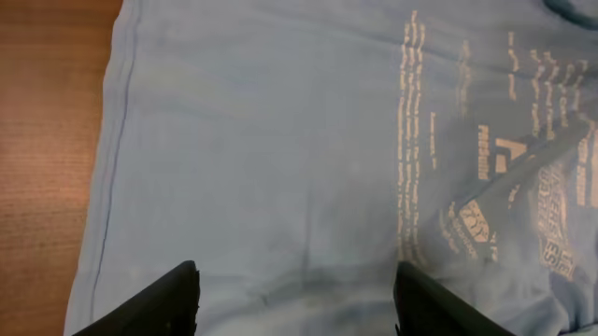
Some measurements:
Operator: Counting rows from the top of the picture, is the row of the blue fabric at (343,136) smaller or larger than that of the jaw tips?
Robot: smaller
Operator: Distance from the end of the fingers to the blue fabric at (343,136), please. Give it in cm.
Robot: 18.5cm
